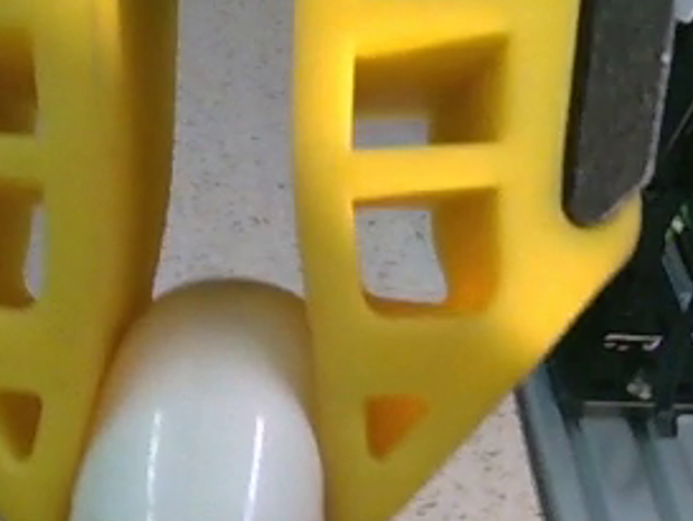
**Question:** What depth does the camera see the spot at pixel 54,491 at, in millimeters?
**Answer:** 77 millimeters

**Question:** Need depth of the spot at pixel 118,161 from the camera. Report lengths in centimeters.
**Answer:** 7.0 centimeters

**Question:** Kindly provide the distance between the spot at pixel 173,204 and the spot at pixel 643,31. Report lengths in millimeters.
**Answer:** 418 millimeters

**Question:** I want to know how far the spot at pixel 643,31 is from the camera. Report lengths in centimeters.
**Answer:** 6.7 centimeters

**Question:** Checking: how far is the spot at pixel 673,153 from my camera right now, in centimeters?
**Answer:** 41.4 centimeters

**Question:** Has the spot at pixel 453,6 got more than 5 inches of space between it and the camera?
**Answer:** no

